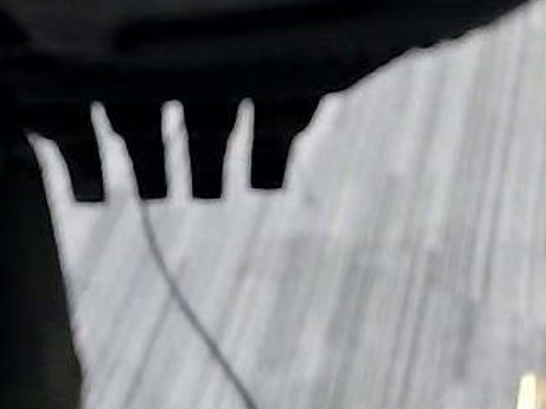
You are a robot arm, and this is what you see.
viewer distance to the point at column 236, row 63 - 6.8 centimeters.
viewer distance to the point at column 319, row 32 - 6.3 centimeters.
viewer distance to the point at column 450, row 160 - 81.9 centimeters.
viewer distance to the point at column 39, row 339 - 9.0 centimeters.
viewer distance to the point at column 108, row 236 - 68.6 centimeters.
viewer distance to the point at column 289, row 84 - 7.8 centimeters.
